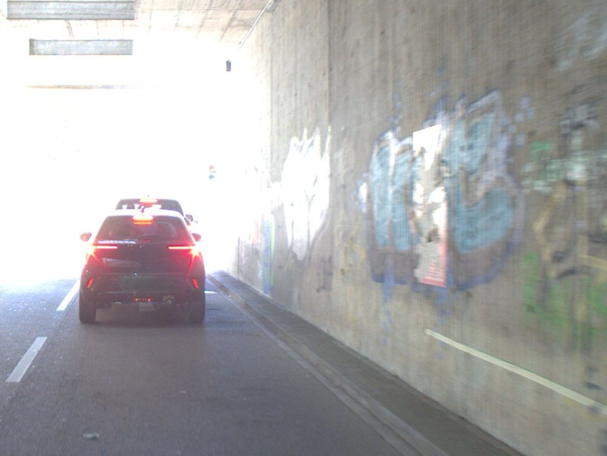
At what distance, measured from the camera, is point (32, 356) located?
31.4 feet

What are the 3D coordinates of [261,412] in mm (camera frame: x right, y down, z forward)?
(-327, 1369, 7183)

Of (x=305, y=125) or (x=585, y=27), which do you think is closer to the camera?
(x=585, y=27)

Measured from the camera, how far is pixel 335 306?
10980 millimetres

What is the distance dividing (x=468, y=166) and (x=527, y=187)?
935 millimetres

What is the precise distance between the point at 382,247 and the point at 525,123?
327 centimetres

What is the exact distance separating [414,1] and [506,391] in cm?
347

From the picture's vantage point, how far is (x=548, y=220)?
18.3ft

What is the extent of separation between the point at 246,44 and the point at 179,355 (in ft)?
33.8

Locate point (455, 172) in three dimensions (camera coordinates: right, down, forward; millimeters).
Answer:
(1135, -398, 7045)

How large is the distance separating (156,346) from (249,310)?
444 cm

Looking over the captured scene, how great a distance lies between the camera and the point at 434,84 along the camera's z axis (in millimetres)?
7564

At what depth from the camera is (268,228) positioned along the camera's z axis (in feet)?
53.3

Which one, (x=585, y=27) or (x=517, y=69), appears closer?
(x=585, y=27)

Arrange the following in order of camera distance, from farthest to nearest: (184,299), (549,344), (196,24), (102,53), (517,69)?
1. (102,53)
2. (196,24)
3. (184,299)
4. (517,69)
5. (549,344)

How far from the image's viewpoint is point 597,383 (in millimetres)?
5023

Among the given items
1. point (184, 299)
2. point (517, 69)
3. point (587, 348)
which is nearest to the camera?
point (587, 348)

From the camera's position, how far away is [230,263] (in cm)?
2233

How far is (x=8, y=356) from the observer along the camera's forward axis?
9559mm

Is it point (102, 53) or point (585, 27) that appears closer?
point (585, 27)

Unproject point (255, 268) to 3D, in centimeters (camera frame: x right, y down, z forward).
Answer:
(-96, 76, 1810)

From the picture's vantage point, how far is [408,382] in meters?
8.09

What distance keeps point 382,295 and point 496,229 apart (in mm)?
2879
